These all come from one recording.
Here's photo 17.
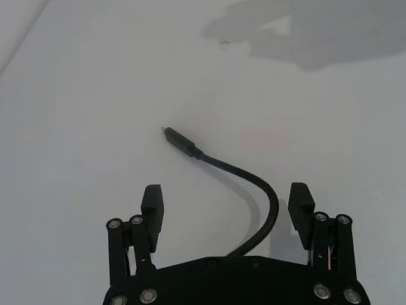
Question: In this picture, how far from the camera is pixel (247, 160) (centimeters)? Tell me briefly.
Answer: About 22.3 centimetres.

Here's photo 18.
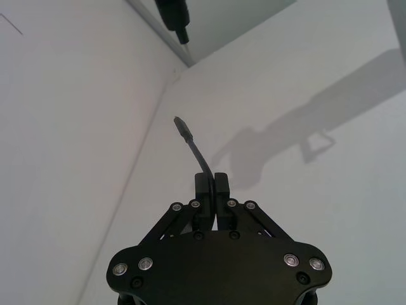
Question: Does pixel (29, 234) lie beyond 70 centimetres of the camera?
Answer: No.

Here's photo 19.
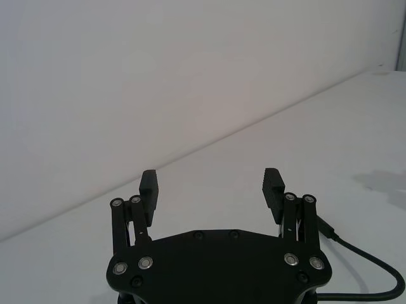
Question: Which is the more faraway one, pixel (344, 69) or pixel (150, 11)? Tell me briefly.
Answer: Pixel (344, 69) sits farther back.

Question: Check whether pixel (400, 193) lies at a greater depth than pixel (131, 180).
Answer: No.

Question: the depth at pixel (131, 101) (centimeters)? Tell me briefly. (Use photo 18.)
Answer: 72.9 centimetres or so.

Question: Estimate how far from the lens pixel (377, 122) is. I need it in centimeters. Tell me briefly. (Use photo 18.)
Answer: The depth is 28.0 centimetres.

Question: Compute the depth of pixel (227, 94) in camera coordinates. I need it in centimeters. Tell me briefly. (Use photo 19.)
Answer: It's about 51.2 centimetres away.

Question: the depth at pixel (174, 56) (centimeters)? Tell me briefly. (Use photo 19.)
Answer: About 41.8 centimetres from the camera.

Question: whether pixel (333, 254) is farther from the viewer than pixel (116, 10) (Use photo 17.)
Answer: No.

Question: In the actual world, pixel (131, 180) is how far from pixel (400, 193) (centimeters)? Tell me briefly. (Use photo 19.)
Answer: Roughly 41.1 centimetres.

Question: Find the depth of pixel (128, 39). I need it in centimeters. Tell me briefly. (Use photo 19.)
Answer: Approximately 36.9 centimetres.

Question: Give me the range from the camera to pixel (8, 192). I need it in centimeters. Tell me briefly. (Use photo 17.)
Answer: About 29.4 centimetres.

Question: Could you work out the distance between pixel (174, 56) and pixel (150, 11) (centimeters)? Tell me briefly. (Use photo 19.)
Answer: About 7.5 centimetres, straight-line.

